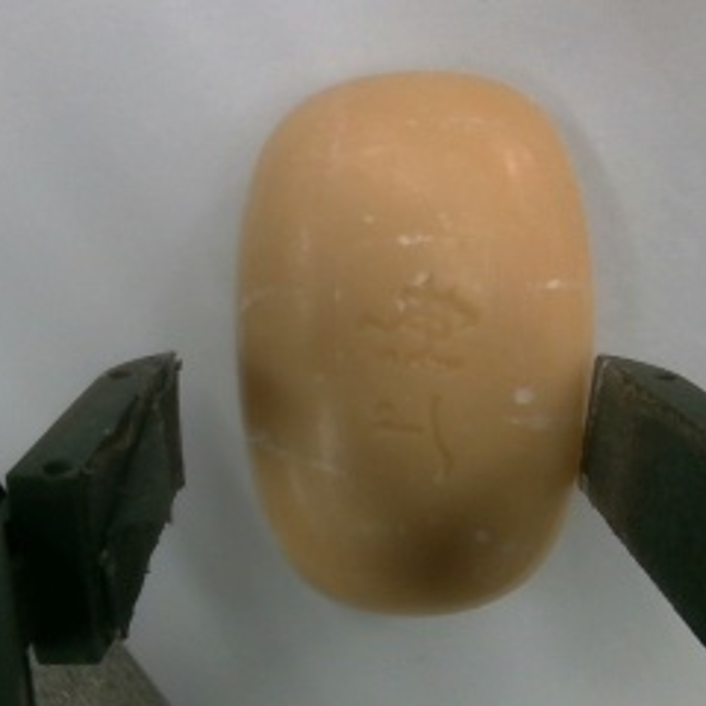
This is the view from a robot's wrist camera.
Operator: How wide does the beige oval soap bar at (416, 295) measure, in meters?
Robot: approximately 0.053 m
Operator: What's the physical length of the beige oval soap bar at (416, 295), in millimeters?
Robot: approximately 88 mm
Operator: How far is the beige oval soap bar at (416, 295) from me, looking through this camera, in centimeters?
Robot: approximately 9.5 cm
